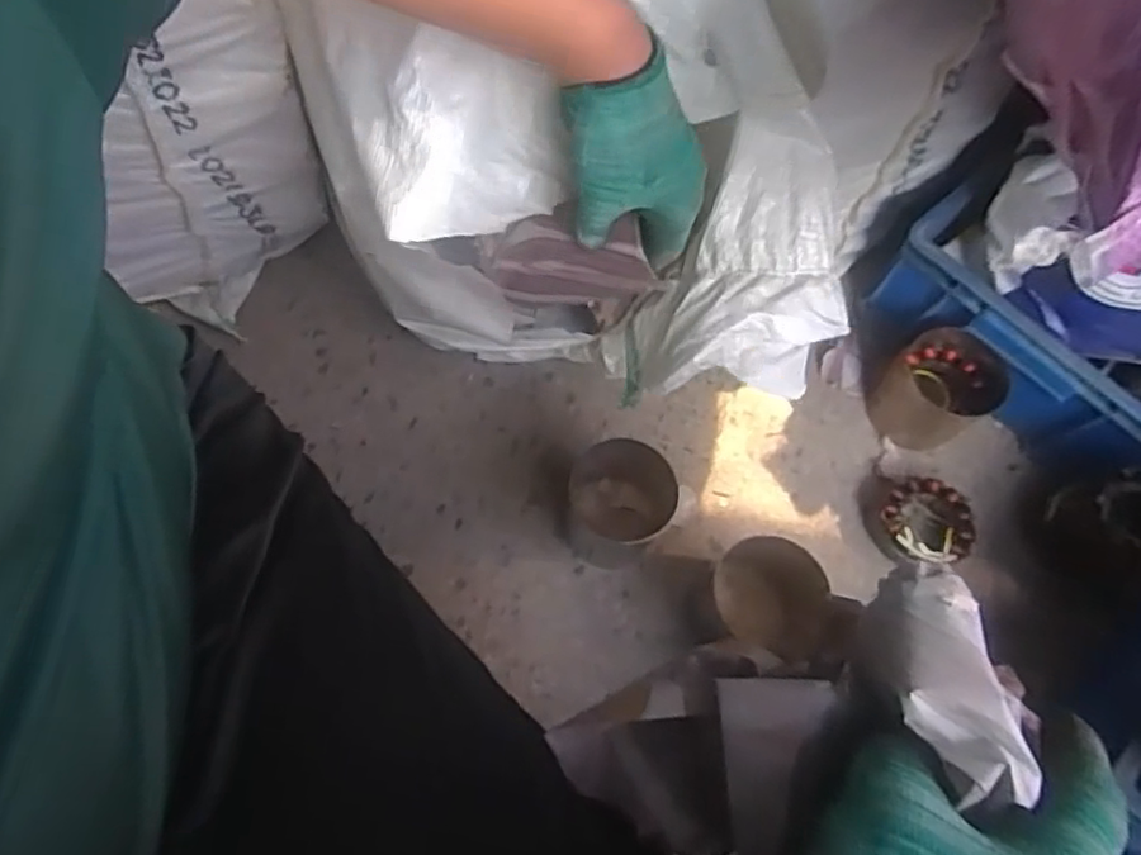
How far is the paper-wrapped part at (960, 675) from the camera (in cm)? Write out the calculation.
Endpoints: (891, 570), (999, 807)
Physical size ~ 9.1 cm
Apparent size = sqrt((999 - 891)**2 + (807 - 570)**2) = 260 px
Focal length ~ 780 px
Distance = focal length * physical size / apparent size = 780 * 9.1 / 260 = 27.3 cm
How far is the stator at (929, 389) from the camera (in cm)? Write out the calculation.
Endpoints: (878, 436), (989, 349)
Physical size ~ 14.2 cm
Apparent size = sqrt((989 - 878)**2 + (436 - 349)**2) = 141 px
Distance = focal length * physical size / apparent size = 780 * 14.2 / 141 = 78.6 cm
